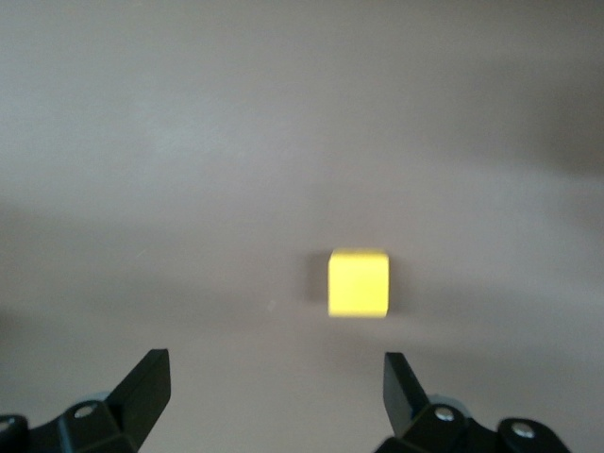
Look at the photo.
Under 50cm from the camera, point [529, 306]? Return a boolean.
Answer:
True
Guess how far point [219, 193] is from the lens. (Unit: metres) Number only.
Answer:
0.370
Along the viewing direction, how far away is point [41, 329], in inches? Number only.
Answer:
16.0
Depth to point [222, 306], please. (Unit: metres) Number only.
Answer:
0.377
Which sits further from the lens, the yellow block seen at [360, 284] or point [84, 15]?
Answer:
point [84, 15]
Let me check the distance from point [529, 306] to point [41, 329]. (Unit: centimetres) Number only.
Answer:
51.1
